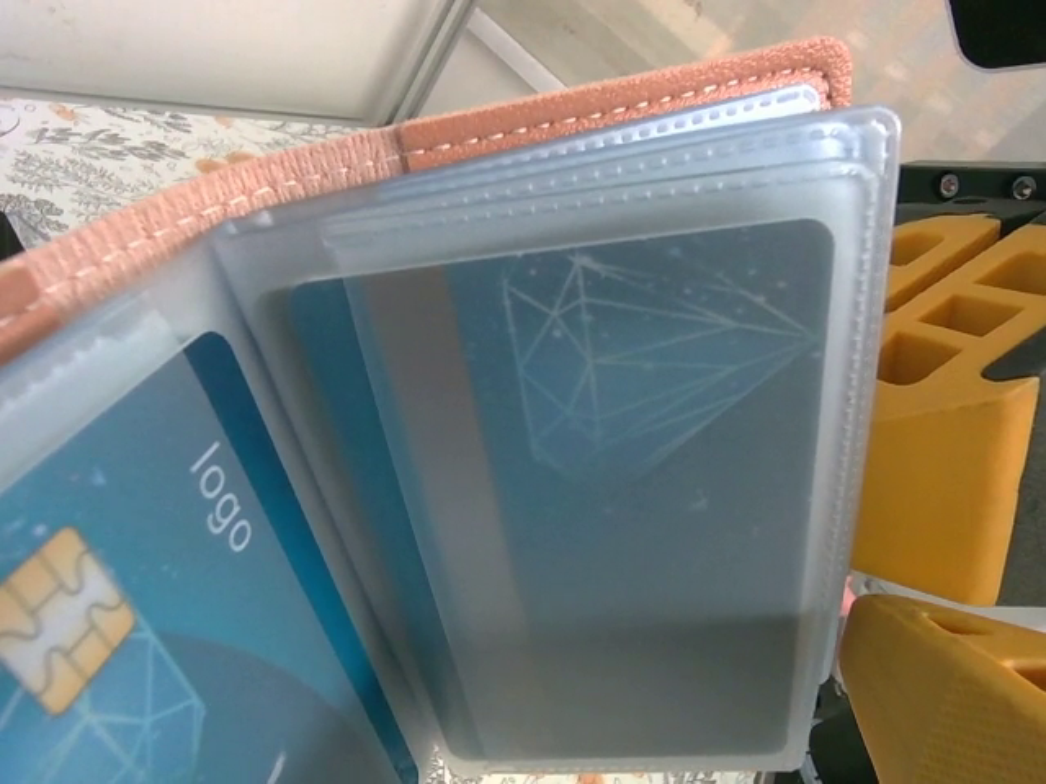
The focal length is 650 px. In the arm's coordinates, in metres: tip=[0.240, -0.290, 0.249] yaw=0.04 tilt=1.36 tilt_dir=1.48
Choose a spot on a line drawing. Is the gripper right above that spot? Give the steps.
Line drawing: pixel (654, 425)
Going straight down, the gripper lands at: (529, 631)
Gap right in the picture ≈ -0.007 m, after correcting for the viewing angle (in raw pixels, the point is right of the landing spot)
Gap up in the picture ≈ 0.005 m
Picture right, in the arm's axes = (cos(yaw), sin(yaw)) = (cos(0.04), sin(0.04)) = (0.999, 0.040)
Picture up, in the arm's axes = (-sin(yaw), cos(yaw)) = (-0.040, 0.999)
Move = gap right × picture right + gap up × picture up = -0.007 × (0.999, 0.040) + 0.005 × (-0.040, 0.999) = (-0.007, 0.005) m
Goal = tip + move = (0.240, -0.290) + (-0.007, 0.005) = (0.233, -0.285) m
Length of the move = √((-0.007)² + 0.005²) = 0.009 m
Lined up (within 0.02 m)? 0.009 < 0.02, so yes
